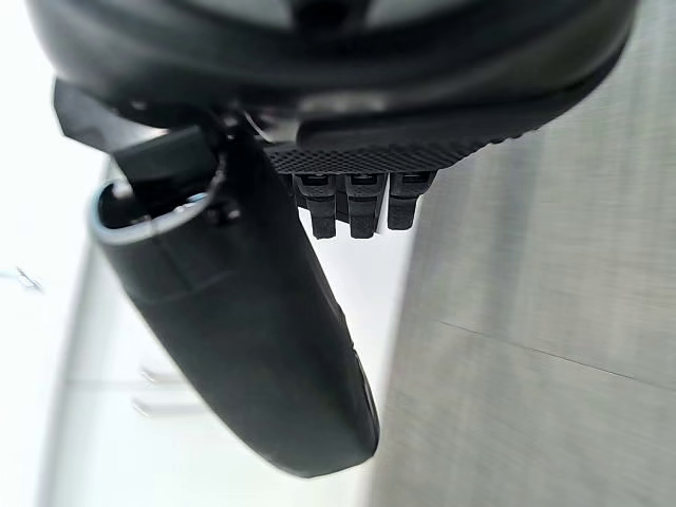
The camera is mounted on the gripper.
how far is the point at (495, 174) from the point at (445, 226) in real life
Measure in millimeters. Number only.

170

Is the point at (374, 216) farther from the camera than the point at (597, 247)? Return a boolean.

False

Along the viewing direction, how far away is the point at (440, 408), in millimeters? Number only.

724

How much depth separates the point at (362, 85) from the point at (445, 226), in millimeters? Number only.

789

